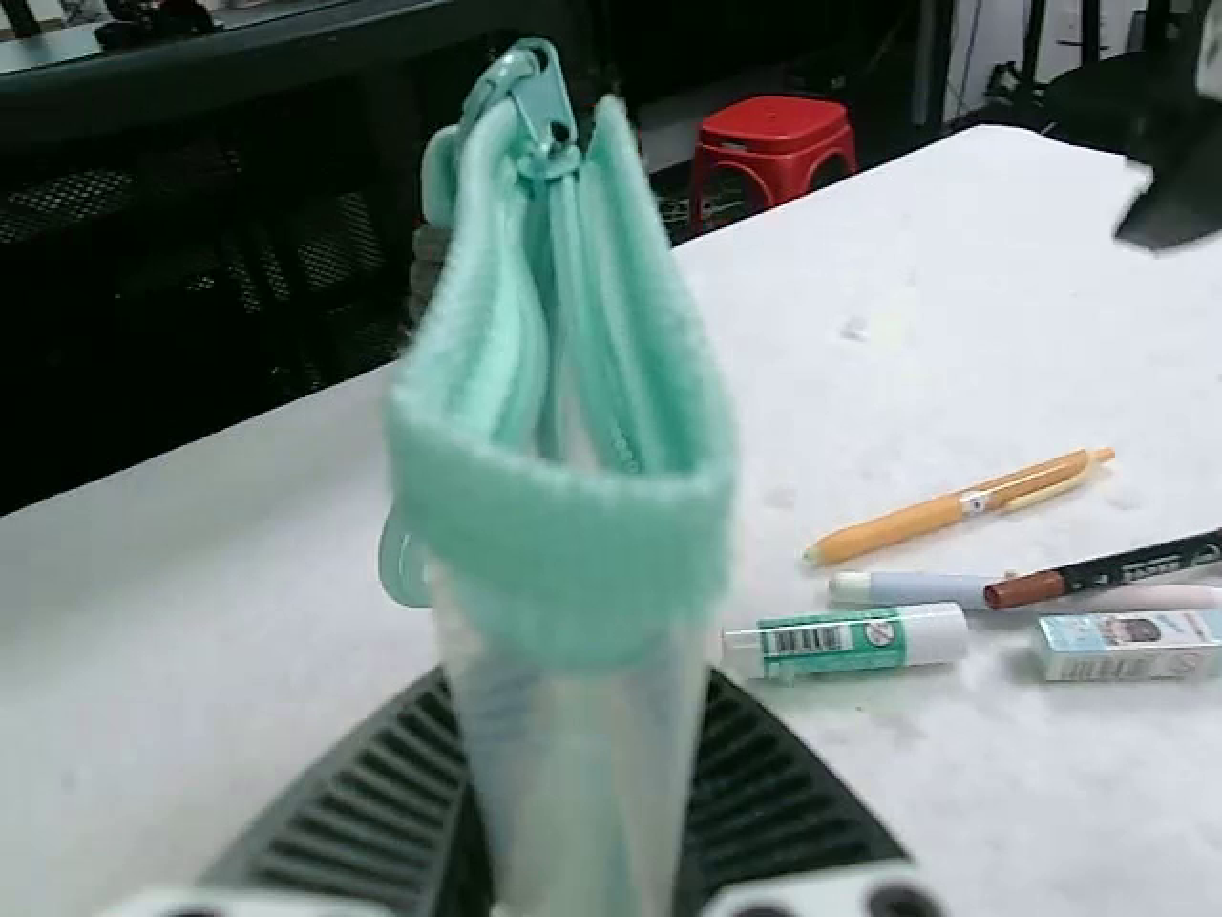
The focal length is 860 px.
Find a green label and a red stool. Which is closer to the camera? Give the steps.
Green label: at (842, 640), depth ~ 29.1 cm
Red stool: at (774, 138), depth ~ 179.6 cm
Comparison: 29.1 < 179.6
Closer: green label
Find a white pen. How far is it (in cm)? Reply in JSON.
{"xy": [846, 587], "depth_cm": 31.8}
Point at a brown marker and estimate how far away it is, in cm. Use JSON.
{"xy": [1138, 564], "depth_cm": 29.7}
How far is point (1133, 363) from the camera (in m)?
0.414
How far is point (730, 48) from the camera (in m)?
2.286
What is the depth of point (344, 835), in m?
0.090
